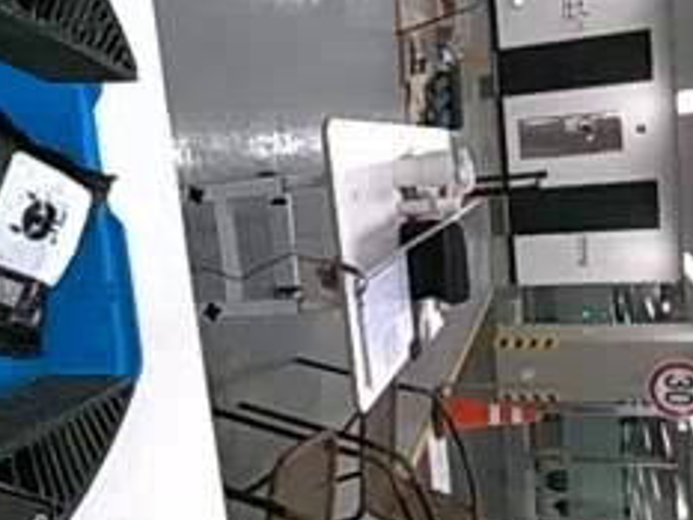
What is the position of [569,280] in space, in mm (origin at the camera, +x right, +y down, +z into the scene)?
(2782, 254, 7994)

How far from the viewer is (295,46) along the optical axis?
2915 millimetres

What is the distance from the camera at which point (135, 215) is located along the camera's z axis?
588 millimetres

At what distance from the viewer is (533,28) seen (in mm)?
7679

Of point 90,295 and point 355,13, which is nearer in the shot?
point 90,295

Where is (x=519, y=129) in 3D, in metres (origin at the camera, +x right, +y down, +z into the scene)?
(2.142, -1.632, 7.883)

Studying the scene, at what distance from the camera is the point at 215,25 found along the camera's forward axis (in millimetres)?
2316

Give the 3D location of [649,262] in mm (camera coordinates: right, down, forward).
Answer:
(3664, 31, 7697)

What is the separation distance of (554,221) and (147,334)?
785.0 cm

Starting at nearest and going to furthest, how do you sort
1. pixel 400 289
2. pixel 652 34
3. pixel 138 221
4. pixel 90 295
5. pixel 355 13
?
1. pixel 90 295
2. pixel 138 221
3. pixel 400 289
4. pixel 355 13
5. pixel 652 34

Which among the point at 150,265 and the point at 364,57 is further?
the point at 364,57

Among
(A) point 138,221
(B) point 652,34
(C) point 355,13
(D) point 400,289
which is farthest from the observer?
(B) point 652,34

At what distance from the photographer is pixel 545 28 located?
764.4 centimetres

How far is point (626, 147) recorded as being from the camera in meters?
7.572

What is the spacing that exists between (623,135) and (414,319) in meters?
6.843

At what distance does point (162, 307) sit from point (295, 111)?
2.370 metres

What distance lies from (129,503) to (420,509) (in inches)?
67.68

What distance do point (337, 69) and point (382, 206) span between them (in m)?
2.027

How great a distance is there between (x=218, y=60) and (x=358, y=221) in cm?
125.6

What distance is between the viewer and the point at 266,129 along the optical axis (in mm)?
2619

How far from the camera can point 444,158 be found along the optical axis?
5.186 feet

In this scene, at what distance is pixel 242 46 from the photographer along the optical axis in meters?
2.471
